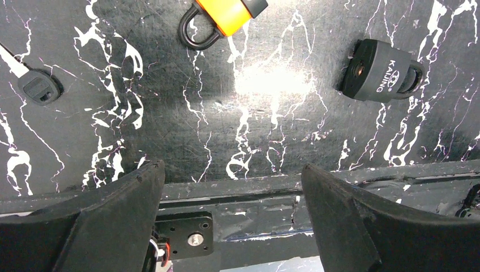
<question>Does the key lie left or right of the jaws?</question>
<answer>Easy: left.</answer>
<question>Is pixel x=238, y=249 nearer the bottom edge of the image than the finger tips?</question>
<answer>Yes.</answer>
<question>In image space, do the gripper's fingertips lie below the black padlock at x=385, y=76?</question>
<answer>Yes.</answer>
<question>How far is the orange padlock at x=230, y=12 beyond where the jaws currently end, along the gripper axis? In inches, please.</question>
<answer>Still 5 inches.</answer>
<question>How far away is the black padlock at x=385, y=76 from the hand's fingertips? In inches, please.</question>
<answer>Distance is 7 inches.</answer>
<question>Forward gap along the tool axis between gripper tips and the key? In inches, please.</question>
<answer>About 3 inches.</answer>
